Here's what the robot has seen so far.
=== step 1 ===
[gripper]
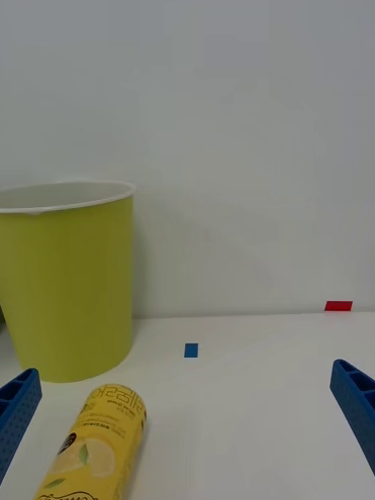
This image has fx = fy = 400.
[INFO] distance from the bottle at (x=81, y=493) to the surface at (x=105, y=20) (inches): 20.7
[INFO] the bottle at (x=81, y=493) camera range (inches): 10.8
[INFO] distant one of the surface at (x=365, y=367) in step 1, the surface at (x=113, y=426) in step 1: surface at (x=365, y=367) in step 1
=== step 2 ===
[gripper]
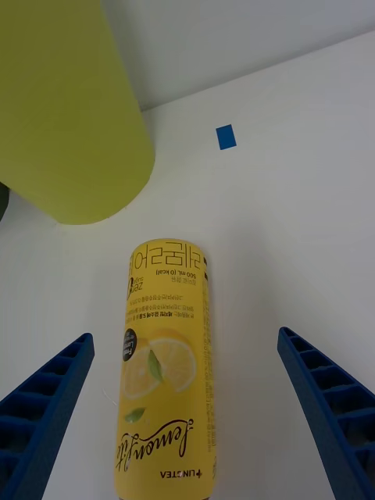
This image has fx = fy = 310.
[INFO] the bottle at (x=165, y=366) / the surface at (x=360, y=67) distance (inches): 15.4
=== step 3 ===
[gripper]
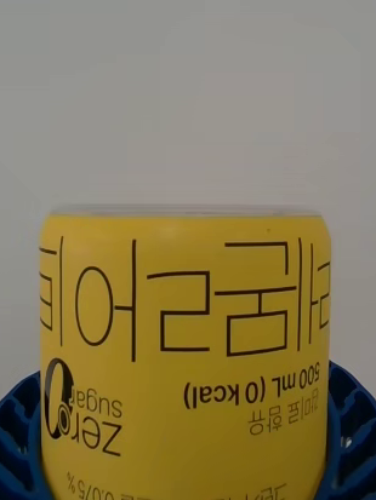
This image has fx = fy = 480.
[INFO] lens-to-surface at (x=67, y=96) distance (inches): 8.0
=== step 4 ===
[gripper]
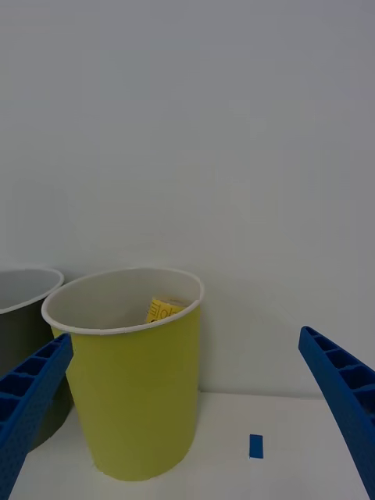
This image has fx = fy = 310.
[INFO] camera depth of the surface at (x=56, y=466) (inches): 16.2
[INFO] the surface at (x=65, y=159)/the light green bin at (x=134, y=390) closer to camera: light green bin at (x=134, y=390)
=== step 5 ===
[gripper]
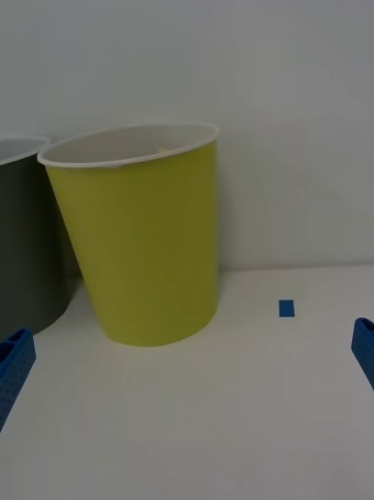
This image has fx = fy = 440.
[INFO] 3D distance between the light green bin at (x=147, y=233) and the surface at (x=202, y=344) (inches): 6.2
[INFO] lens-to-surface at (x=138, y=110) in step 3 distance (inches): 8.0
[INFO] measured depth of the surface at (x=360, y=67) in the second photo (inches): 13.8
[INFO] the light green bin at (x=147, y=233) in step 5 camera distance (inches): 17.3
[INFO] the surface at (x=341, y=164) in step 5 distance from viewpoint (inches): 22.0
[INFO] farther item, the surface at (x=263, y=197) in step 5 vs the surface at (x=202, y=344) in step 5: surface at (x=263, y=197) in step 5
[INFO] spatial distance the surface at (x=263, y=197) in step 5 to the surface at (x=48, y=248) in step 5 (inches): 11.4
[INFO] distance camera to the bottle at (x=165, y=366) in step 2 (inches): 7.4
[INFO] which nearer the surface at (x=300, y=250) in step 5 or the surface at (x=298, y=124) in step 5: surface at (x=298, y=124) in step 5
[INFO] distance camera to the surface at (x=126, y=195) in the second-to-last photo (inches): 17.9
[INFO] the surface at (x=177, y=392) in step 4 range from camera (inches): 14.5
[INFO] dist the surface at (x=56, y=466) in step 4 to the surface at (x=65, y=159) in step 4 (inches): 16.9
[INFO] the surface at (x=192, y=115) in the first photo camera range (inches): 21.8
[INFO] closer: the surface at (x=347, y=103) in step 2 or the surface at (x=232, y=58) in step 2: surface at (x=347, y=103) in step 2
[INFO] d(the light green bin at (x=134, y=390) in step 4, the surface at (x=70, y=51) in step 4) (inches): 17.3
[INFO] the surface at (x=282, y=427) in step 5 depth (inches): 15.5
